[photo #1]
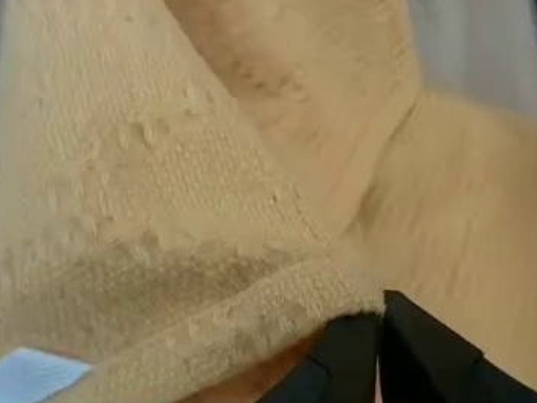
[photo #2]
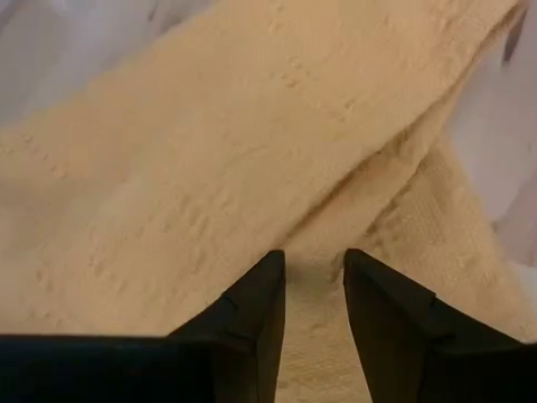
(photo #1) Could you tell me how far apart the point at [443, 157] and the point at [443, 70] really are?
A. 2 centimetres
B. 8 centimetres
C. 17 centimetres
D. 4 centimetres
B
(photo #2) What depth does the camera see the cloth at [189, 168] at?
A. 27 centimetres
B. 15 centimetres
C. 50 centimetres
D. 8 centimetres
B
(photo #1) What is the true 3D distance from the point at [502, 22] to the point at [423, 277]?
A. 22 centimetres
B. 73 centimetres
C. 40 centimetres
A
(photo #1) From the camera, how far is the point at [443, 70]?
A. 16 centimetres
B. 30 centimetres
B
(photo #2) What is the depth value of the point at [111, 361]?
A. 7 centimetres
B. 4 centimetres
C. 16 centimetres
B
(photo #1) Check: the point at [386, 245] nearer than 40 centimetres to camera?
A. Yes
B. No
A
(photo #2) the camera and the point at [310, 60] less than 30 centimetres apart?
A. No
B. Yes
B
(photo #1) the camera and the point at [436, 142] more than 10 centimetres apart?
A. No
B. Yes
B
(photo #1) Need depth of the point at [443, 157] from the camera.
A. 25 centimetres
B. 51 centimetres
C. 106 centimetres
A
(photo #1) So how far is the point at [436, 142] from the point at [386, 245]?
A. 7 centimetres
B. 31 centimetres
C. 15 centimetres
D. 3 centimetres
A
